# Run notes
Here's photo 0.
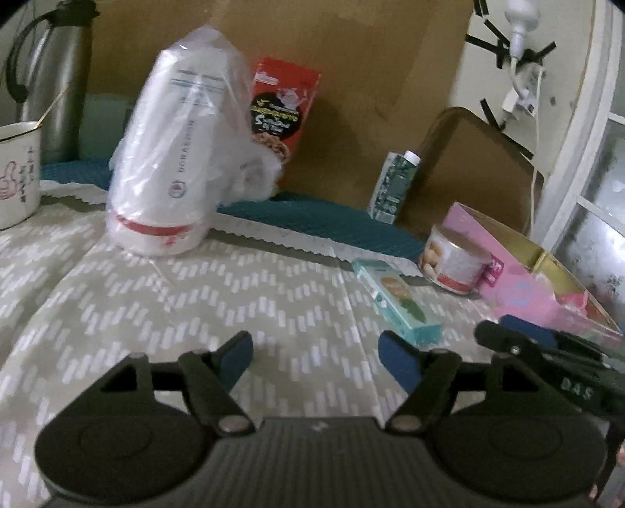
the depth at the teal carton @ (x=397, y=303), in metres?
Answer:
~0.222 m
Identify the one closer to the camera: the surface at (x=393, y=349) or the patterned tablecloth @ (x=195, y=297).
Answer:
the surface at (x=393, y=349)
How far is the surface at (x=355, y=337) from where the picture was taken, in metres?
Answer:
~0.187 m
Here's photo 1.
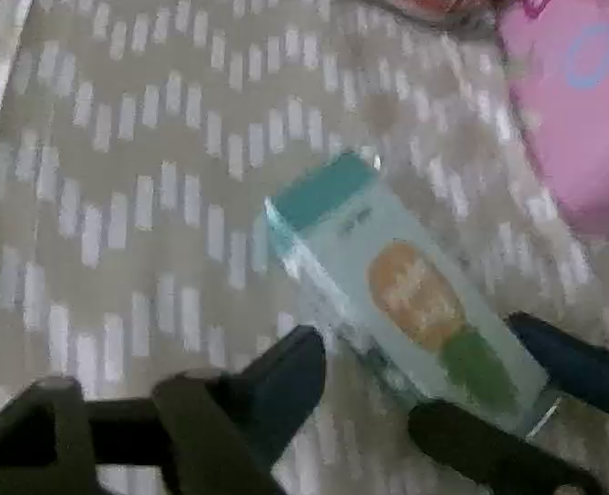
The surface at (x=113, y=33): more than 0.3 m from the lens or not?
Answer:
no
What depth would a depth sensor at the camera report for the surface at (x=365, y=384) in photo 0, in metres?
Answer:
~0.155 m
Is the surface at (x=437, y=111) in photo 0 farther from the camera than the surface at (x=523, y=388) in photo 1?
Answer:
yes
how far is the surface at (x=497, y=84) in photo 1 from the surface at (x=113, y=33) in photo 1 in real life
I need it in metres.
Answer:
~0.152 m
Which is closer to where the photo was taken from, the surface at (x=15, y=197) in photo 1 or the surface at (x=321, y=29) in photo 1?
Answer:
the surface at (x=15, y=197) in photo 1
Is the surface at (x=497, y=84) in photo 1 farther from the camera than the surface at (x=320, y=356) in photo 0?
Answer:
yes
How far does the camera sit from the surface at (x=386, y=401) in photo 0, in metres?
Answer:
~0.149 m
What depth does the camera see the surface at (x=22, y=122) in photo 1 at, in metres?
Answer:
~0.161 m
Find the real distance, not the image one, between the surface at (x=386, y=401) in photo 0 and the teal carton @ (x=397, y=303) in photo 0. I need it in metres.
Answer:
~0.090 m
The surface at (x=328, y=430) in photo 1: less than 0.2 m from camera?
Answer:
yes
